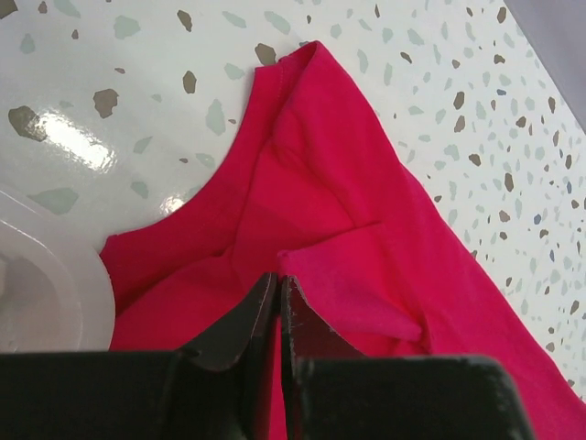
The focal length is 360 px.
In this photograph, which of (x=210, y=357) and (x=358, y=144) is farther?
(x=358, y=144)

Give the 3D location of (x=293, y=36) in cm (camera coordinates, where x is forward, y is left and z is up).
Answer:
(25.6, 0.4, 13.4)

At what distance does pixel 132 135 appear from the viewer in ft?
0.680

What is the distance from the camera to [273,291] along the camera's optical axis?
0.123 m

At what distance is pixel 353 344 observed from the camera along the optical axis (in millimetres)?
279

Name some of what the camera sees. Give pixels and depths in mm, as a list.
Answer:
- red cloth (366, 211): 277 mm

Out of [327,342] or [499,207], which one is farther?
[499,207]

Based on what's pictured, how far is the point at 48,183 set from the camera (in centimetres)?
18.8

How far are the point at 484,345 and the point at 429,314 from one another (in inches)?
3.88

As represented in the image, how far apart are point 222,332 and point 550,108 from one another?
0.491 meters

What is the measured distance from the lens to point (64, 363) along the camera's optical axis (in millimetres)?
33

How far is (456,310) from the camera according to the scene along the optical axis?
33.3 centimetres

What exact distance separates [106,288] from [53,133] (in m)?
0.087

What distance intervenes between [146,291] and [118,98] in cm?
11.2

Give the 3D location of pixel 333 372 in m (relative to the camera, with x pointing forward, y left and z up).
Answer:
(0.033, -0.003, -0.014)

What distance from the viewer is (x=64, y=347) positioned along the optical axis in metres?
0.184

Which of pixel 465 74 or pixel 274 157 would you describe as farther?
pixel 465 74

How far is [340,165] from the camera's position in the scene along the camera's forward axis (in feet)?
0.851
